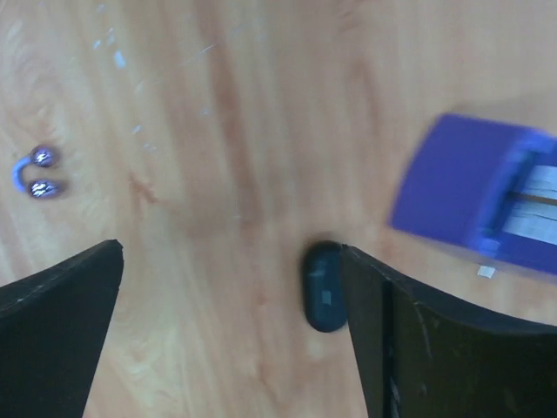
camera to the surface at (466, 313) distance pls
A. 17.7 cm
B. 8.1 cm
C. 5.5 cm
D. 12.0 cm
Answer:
B. 8.1 cm
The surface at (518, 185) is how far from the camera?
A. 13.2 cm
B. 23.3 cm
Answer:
B. 23.3 cm
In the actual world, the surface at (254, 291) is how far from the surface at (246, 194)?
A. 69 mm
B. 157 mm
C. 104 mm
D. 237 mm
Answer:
A. 69 mm
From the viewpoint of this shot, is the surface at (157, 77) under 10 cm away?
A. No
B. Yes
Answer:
A. No
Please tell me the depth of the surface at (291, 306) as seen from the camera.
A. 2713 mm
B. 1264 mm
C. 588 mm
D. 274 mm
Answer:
D. 274 mm
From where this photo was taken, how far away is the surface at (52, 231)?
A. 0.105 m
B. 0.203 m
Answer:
B. 0.203 m
